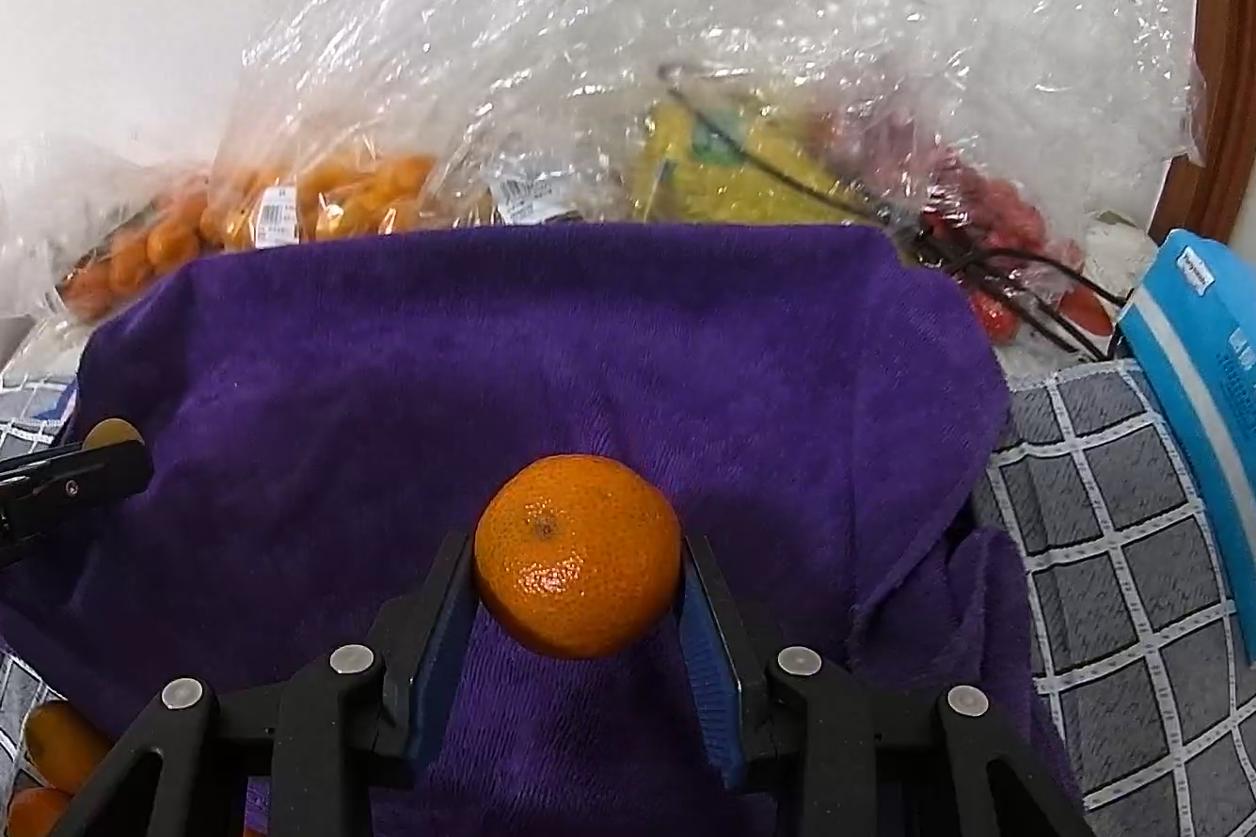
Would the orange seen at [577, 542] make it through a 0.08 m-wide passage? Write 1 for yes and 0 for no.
1
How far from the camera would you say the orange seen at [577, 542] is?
roughly 10 cm
